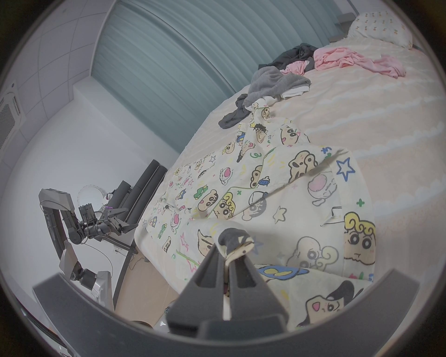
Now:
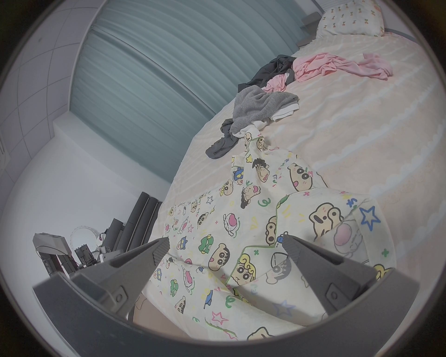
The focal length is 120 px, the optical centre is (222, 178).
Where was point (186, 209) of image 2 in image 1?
[191, 167]
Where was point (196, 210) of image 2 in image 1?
[199, 167]
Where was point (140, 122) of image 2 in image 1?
[160, 92]
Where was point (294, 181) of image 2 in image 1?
[283, 138]
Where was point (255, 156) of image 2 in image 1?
[258, 121]
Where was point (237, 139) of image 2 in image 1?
[249, 112]
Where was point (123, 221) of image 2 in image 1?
[131, 185]
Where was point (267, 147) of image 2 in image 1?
[270, 117]
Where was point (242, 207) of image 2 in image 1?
[238, 161]
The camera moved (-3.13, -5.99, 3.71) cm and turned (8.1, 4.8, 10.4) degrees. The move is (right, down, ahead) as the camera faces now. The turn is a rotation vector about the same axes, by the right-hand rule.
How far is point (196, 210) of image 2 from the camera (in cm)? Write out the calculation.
In image 1: (199, 167)
Lens distortion: small
Without the rotation = (199, 167) rotated by (-8.1, -4.8, -10.4) degrees = (188, 189)
Disparity in y = 189 - 210 = -21 px
Pixels from centre = 189 - 178 = 11 px
Depth = (focal length · move down - pixels from centre · move ahead) / disparity = (120 · (-5.99) - 11 · 3.71) / (-21) = (-718.8 - 40.81) / (-21) = -759.61 / (-21) = 36.2 cm
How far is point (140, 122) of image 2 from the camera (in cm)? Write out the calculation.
In image 1: (160, 92)
Lens distortion: too large to triangulate
Estimated depth ≈ 146.6 cm
